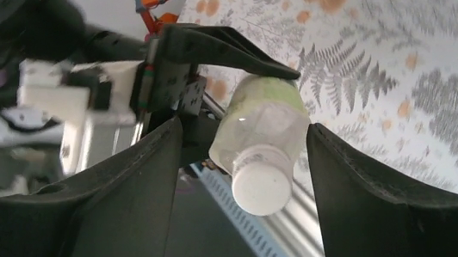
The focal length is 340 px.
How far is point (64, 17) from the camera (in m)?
0.224
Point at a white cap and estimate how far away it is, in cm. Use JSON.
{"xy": [262, 171], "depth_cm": 15.9}
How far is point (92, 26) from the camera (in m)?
0.268
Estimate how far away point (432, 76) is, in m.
0.383
